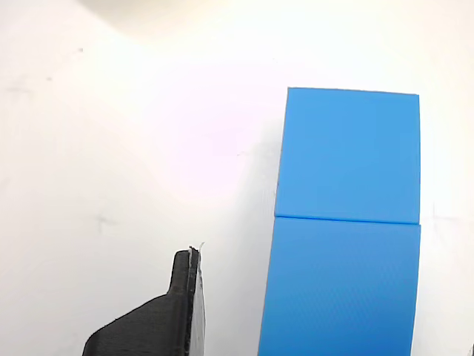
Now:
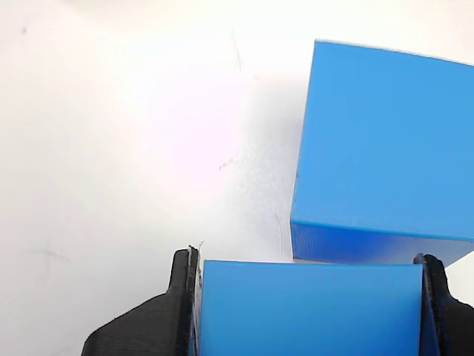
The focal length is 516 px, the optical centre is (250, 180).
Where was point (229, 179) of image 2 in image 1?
[242, 166]
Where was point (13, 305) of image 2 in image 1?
[74, 262]
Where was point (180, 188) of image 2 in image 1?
[205, 173]
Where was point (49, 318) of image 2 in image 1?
[103, 271]
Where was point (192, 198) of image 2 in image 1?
[214, 180]
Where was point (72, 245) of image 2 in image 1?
[123, 215]
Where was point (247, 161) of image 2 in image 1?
[255, 152]
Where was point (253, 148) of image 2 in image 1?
[260, 143]
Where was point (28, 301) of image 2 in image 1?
[86, 258]
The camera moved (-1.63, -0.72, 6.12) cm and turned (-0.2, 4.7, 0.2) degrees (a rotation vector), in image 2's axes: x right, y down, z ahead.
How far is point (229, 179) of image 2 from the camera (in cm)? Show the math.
Match in image 1: (242, 166)
Lens distortion: small
Corrected for the turn = (242, 166) rotated by (0.2, -4.7, -0.2) degrees = (199, 164)
Shift in x = 199 - 229 = -30 px
Pixels from centre = 199 - 250 = -51 px
Depth = (focal length × move right - pixels from centre × move ahead) / shift = (516 × (-1.63) - (-51) × 6.12) / (-30) = (-841.08 - (-312.12)) / (-30) = -528.96 / (-30) = 17.6 cm
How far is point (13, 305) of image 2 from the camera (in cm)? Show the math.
Match in image 1: (74, 262)
Lens distortion: too large to triangulate
Depth by eye ≈ 16.6 cm
